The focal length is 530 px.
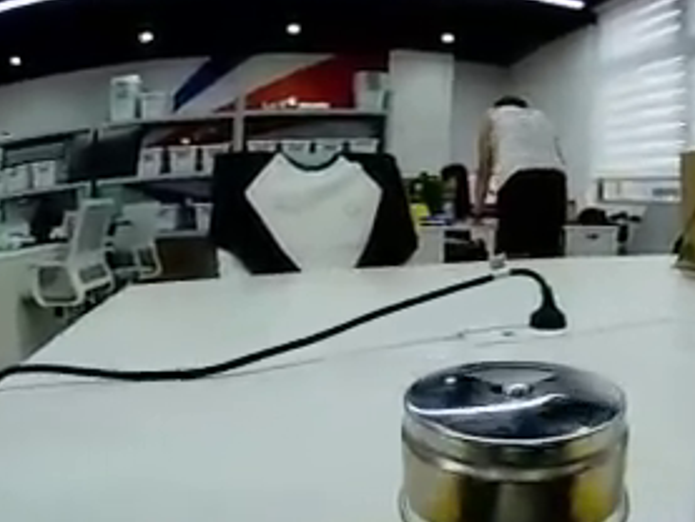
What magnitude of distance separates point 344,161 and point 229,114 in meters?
4.023

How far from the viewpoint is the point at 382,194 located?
120.9 cm

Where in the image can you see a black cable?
[282, 345]

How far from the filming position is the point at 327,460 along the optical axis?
10.01 inches

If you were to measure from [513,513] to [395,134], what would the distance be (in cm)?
517.9

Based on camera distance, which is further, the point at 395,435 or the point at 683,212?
the point at 683,212

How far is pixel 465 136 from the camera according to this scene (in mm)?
5393

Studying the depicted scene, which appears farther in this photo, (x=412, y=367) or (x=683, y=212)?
(x=683, y=212)

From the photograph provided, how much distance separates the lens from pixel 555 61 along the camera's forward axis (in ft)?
14.762

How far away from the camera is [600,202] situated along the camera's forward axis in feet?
12.865

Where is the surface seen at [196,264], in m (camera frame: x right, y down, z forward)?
(-1.348, 0.009, 4.555)

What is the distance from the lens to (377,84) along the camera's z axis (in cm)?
504.2

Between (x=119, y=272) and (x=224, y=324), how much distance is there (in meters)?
3.756

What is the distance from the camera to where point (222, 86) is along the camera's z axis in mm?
5033

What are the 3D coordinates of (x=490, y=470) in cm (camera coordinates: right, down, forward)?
(2.2, 3.3, 7.7)

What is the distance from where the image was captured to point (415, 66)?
512.8 cm

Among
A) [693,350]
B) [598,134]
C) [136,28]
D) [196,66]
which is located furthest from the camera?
[196,66]

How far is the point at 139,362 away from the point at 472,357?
0.966ft
